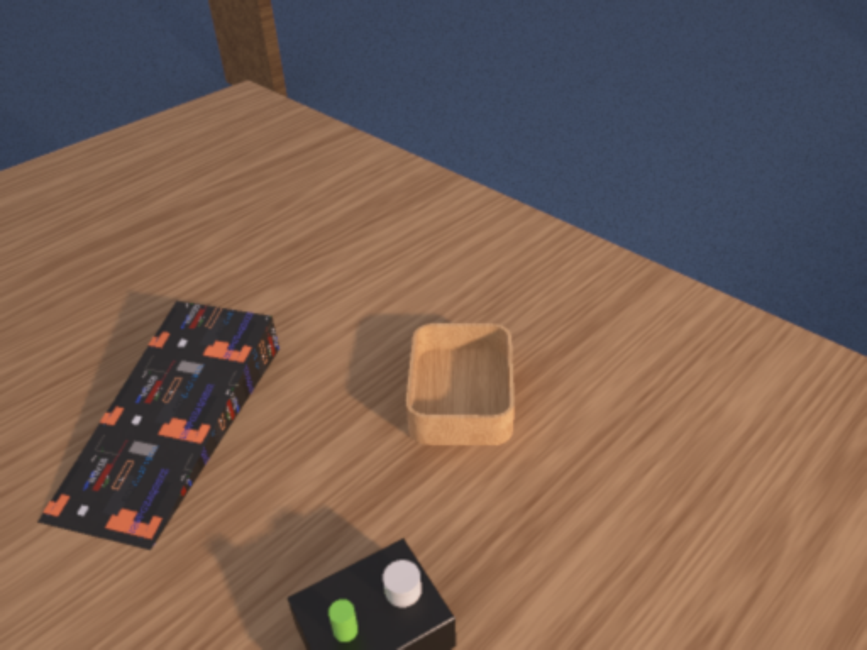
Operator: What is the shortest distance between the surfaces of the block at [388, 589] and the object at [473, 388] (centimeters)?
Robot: 10 centimeters
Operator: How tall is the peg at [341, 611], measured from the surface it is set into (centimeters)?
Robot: 2 centimeters
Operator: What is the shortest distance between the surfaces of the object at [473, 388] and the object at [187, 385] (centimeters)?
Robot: 11 centimeters
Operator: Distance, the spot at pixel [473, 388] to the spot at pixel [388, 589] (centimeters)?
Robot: 20 centimeters
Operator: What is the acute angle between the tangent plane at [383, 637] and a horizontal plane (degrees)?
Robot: 0°
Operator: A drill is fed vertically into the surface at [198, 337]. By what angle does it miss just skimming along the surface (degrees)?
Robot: 80°
